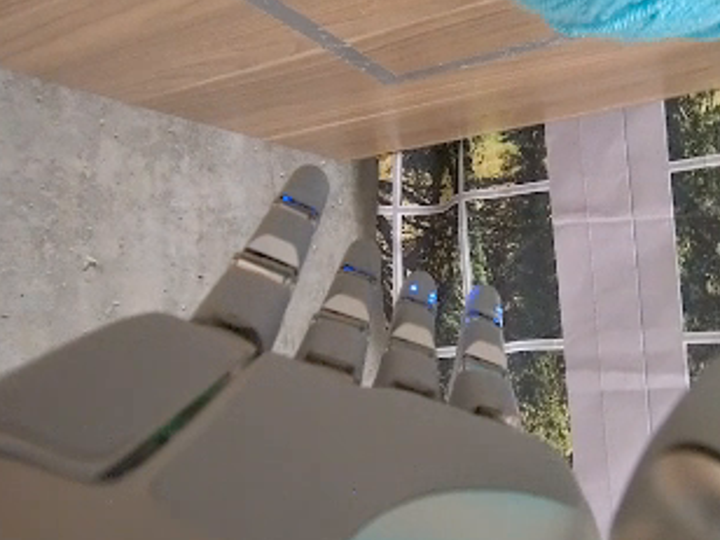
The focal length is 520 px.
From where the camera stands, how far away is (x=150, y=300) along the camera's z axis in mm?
548

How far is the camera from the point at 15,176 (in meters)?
0.463

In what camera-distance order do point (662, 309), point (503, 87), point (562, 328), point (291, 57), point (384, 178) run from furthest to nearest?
1. point (384, 178)
2. point (562, 328)
3. point (662, 309)
4. point (503, 87)
5. point (291, 57)

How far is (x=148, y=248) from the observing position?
0.548 meters

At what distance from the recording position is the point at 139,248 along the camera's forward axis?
1.773 ft

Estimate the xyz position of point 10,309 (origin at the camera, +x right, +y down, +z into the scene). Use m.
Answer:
(-0.246, 0.027, 0.454)

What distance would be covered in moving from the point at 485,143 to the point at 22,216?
1.647 ft

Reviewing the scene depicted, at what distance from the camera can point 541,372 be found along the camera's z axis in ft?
2.210

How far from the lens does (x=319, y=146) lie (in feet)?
2.358

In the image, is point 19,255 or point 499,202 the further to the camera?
point 499,202

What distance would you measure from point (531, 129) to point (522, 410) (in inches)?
14.04

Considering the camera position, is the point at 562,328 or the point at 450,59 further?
the point at 562,328

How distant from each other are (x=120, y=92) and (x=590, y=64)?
16.74 inches

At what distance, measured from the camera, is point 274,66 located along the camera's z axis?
46.1cm

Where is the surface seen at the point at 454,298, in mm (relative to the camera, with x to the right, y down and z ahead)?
(139, 37, 727)

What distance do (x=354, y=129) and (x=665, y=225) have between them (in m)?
0.405

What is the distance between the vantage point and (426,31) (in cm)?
39.6

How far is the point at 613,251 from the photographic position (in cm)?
61.7

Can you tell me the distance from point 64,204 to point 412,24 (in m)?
0.314

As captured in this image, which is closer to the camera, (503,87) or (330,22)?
(330,22)

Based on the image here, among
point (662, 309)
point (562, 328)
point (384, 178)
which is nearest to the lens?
point (662, 309)

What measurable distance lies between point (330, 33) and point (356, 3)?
0.149 feet

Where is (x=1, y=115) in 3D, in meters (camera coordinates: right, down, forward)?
(-0.255, -0.106, 0.458)
